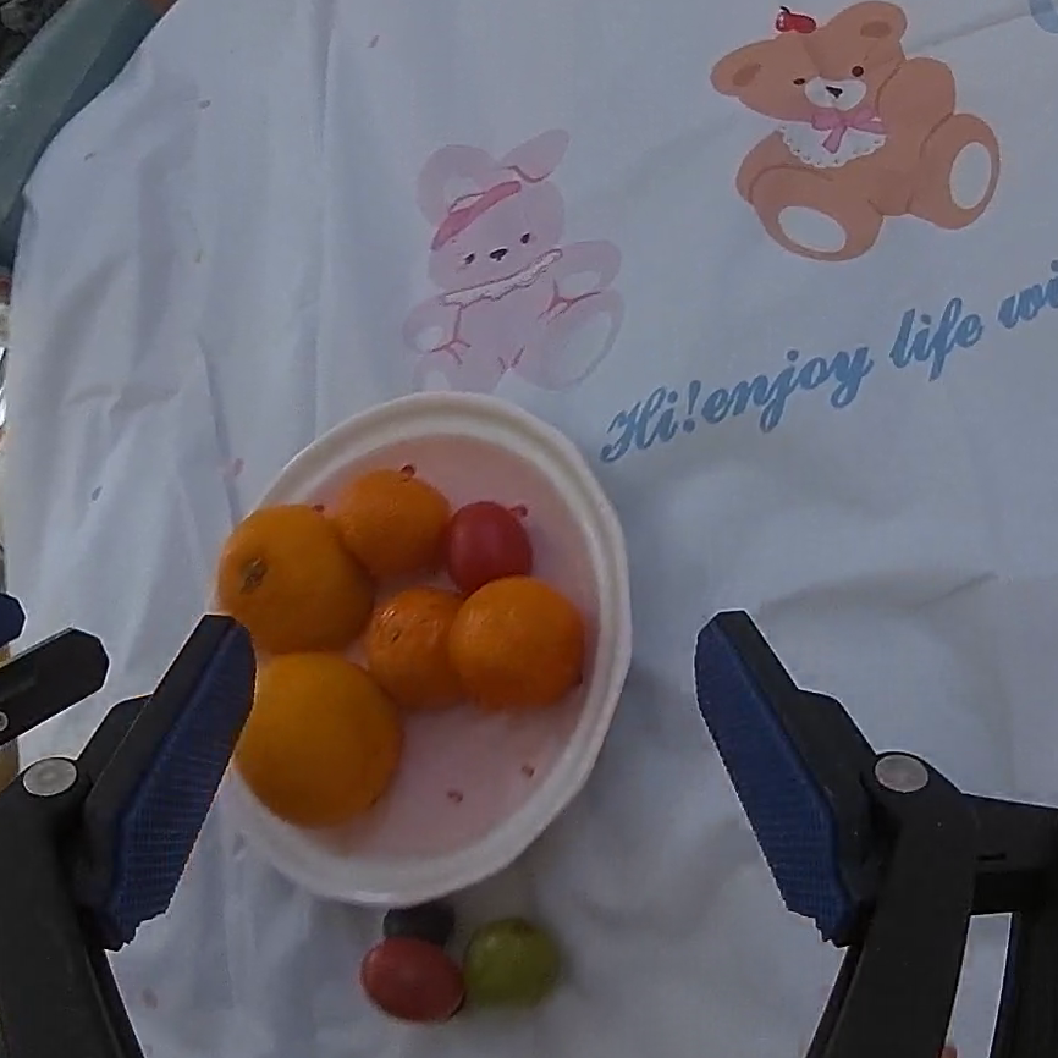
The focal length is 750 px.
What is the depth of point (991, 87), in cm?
21.5
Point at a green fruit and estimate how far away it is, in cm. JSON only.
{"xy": [507, 960], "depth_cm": 18.8}
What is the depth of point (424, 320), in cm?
35.5
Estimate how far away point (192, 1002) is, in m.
0.243
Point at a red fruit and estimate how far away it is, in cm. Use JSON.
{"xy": [488, 546], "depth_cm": 26.2}
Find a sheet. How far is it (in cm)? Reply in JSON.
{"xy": [996, 50], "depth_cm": 21.8}
